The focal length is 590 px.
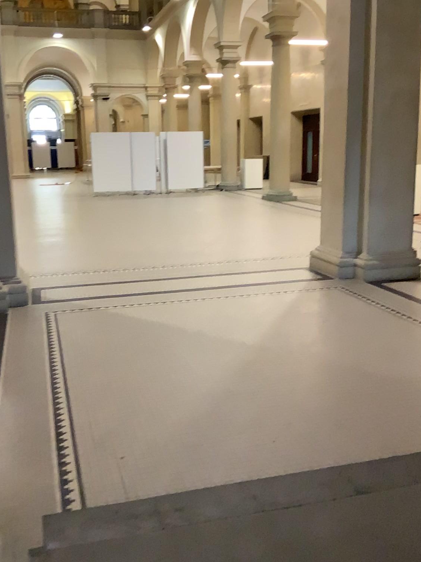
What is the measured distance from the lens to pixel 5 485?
271cm

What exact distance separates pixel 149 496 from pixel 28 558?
0.56m

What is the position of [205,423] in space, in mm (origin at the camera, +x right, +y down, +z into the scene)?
(-31, 770, 3273)

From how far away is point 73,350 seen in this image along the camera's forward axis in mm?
4462

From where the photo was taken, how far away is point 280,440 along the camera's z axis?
309 cm

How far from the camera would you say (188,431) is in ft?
10.4

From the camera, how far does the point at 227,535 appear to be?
2381 mm

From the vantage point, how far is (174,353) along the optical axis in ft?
14.3

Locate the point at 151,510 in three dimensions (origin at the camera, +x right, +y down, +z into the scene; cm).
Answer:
(-25, 95, 253)

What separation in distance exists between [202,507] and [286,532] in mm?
366

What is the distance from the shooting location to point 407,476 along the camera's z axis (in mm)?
2793

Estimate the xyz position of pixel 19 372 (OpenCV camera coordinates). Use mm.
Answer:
(-1289, 619, 4012)

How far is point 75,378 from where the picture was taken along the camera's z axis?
3894mm

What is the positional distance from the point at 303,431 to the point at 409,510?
736 millimetres

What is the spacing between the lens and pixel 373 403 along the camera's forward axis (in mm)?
3520
